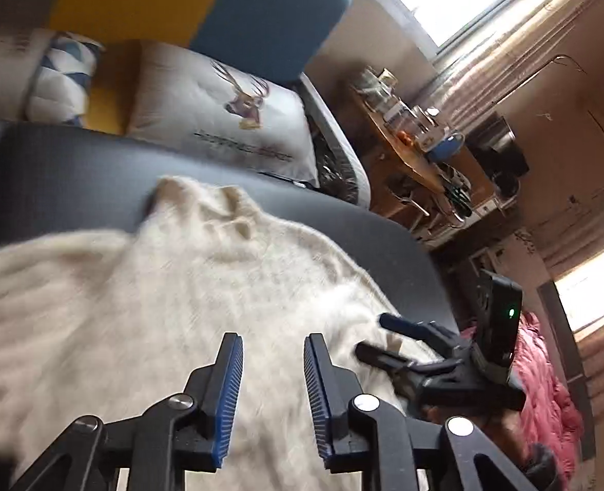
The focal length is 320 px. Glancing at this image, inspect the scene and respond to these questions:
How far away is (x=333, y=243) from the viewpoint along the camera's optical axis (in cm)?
44.3

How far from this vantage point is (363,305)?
1.407 ft

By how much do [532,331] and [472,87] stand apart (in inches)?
74.62

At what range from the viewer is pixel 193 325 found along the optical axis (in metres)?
0.24

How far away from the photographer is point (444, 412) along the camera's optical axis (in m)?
0.21

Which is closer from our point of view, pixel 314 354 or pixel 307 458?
pixel 314 354

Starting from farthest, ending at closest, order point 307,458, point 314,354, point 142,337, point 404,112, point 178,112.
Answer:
point 404,112
point 178,112
point 307,458
point 142,337
point 314,354

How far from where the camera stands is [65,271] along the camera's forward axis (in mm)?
176

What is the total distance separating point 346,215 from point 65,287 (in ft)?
1.57

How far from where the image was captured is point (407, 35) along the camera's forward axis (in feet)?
3.87

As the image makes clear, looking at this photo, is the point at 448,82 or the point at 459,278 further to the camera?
the point at 459,278

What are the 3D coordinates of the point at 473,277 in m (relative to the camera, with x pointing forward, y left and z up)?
(2.515, -1.536, -0.269)

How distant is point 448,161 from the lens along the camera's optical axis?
2.00m

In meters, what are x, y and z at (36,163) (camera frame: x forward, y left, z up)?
(0.213, 0.247, 0.082)

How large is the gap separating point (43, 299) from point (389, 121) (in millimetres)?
1316

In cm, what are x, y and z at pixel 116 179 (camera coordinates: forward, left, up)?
(27.4, 18.4, 6.8)

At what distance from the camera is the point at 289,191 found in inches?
18.94

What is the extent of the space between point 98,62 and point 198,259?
627mm

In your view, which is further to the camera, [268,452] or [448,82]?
[448,82]

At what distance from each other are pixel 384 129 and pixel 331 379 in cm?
124.8

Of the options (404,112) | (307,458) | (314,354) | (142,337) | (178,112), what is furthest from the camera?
(404,112)

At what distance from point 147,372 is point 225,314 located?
0.298ft

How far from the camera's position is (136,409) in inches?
6.67
